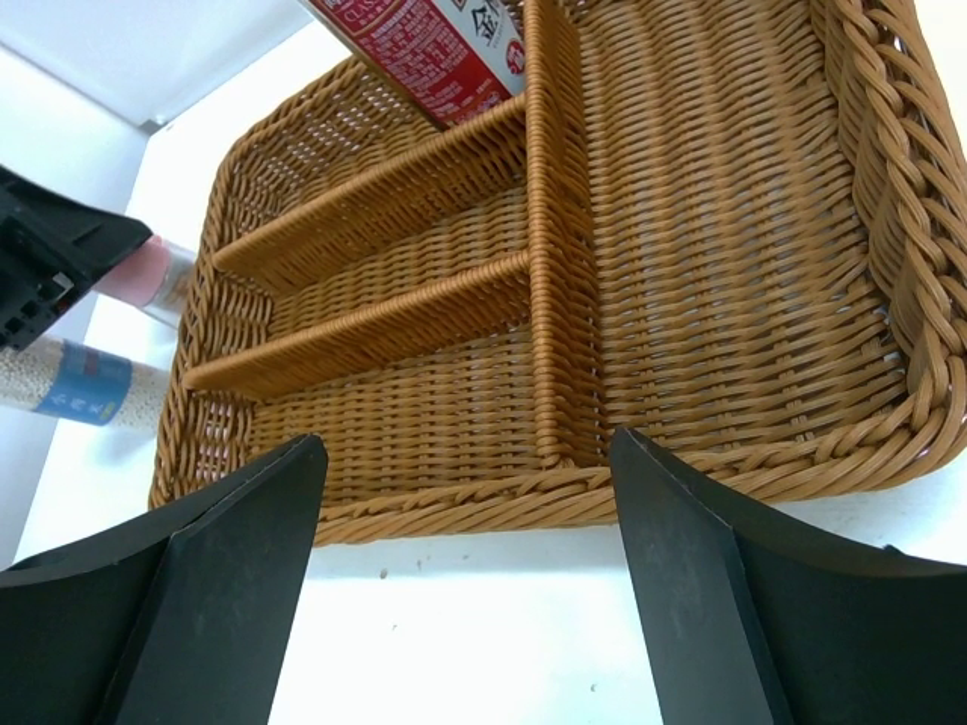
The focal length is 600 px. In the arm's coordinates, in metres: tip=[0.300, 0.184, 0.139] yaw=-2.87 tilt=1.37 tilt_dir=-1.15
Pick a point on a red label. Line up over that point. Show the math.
Red label: pixel (408, 37)
Going straight down, the gripper lands at: (577, 488)
Gap right in the image: about -0.031 m
Gap up in the image: about 0.182 m
Image right, in the arm's axes = (cos(yaw), sin(yaw)) = (cos(-2.87), sin(-2.87)) = (-0.963, -0.268)
Image up, in the arm's axes = (-sin(yaw), cos(yaw)) = (0.268, -0.963)
Move = gap right * image right + gap up * image up = -0.031 * (-0.963, -0.268) + 0.182 * (0.268, -0.963) = (0.079, -0.167) m
Goal = tip + move = (0.300, 0.184) + (0.079, -0.167) = (0.379, 0.017) m
Distance to move = sqrt(0.079^2 + (-0.167)^2) = 0.185 m
Lined up before the move (within 0.02 m)? 0.185 >= 0.02, so no
